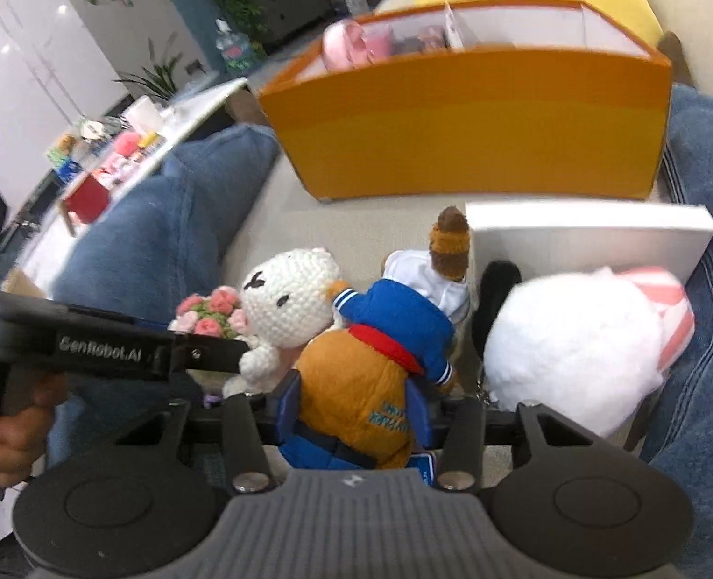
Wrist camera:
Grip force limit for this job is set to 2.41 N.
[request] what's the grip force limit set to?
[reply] It's set to 2.41 N.
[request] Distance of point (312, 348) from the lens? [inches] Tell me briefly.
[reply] 5.4 inches, roughly.
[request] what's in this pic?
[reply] A wrist or hand-held gripper view of several plush toys lying on a pale surface, with an orange box and a white box behind them.
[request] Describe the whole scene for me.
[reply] A black gripper with blue-tipped jaws is at the bottom, around a brown and blue plush toy, with a white crocheted doll to its left and a fluffy white plush to its right. An orange box and a white box sit behind the toys, with blue denim on both sides. In the background at upper left there's a white counter cluttered with small items, plus a plant and a bottle.
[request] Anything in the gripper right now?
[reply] The jaws are around a plush toy with a brown body and blue clothing, and look to be touching it.
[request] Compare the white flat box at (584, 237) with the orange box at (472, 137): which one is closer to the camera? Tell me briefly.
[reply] The white flat box, by the look of it.
